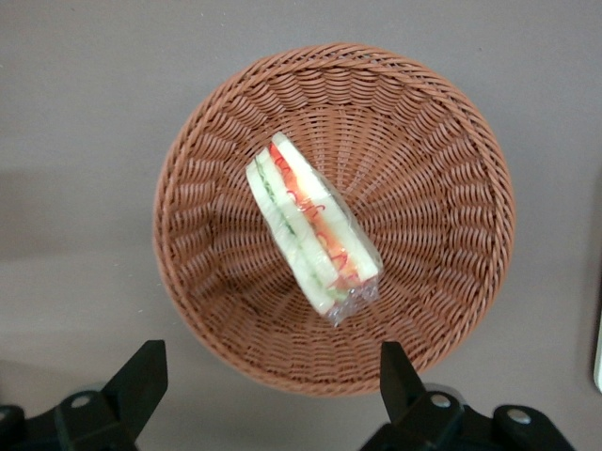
[request] how much to nudge the hand left or right for the sandwich
(Unit: millimetres) Tell me briefly.
[reply] Roughly 17 mm right for the sandwich.
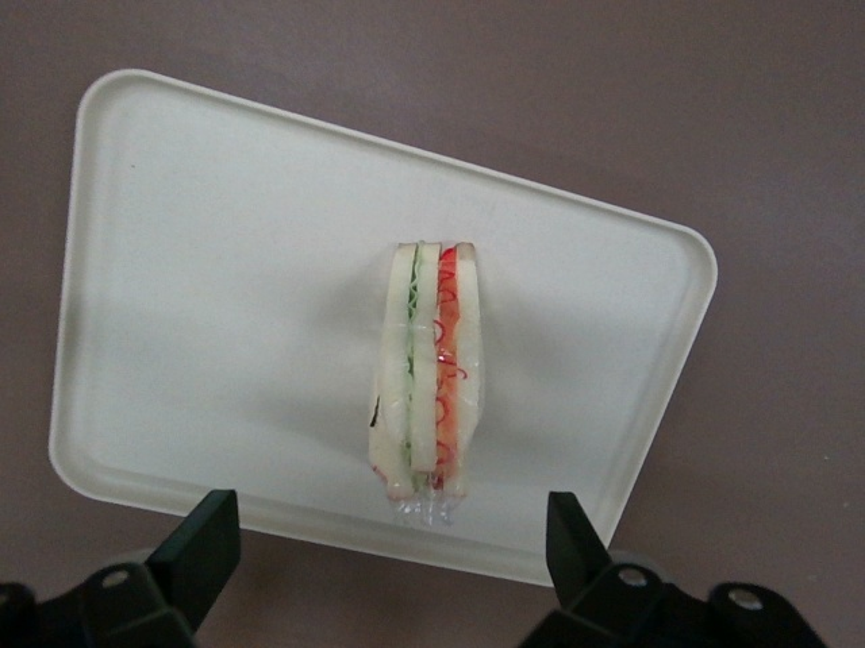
[request] how much to nudge the hand left or right for the sandwich at (x=429, y=392)
(Unit: millimetres) Tell me briefly.
[reply] Roughly 9 mm right for the sandwich at (x=429, y=392).
